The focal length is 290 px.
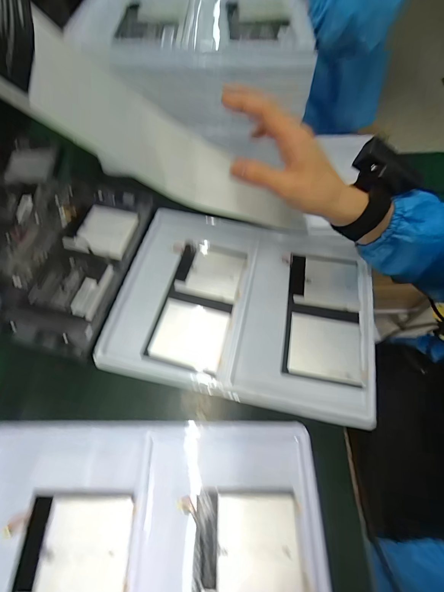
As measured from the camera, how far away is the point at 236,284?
1.287 ft

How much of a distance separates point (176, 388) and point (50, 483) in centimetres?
14.3

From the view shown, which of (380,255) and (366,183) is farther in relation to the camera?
(380,255)

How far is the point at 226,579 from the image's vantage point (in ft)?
0.786

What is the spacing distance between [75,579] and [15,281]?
31.5 cm

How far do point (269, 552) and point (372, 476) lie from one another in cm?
14.3

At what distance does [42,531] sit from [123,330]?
199 millimetres

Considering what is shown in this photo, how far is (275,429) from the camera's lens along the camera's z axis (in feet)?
0.974

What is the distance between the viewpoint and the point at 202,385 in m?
0.330

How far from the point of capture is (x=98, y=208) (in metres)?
0.425

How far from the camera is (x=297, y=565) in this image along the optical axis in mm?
248

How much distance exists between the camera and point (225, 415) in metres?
0.320

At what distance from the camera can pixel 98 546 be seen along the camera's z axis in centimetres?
25.2

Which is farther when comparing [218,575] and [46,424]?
[46,424]

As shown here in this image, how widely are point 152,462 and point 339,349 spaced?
241 mm

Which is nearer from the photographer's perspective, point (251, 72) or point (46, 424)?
point (46, 424)

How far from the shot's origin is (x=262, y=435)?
0.291 meters

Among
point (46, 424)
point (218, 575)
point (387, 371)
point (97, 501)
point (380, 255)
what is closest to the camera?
point (218, 575)

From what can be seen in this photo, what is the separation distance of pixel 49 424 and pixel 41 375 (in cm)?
6.9

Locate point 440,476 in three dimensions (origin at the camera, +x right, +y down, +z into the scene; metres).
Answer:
(0.224, 0.185, 0.296)

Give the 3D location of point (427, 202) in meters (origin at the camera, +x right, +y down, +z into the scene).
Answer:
(0.228, -0.103, 0.320)

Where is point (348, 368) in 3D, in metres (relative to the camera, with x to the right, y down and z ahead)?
(0.148, 0.085, 0.336)

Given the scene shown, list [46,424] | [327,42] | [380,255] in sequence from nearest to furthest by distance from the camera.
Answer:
[46,424] → [380,255] → [327,42]
